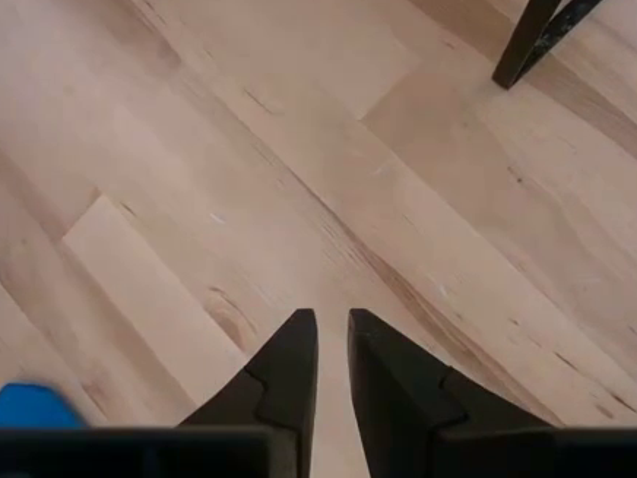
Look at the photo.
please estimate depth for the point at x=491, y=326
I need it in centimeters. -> 25.0 centimeters
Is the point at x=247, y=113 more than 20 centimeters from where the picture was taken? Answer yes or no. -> Yes
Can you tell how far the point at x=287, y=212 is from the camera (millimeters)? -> 272 millimeters
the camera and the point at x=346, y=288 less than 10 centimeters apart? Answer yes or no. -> No
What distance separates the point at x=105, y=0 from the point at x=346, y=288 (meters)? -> 0.243 meters
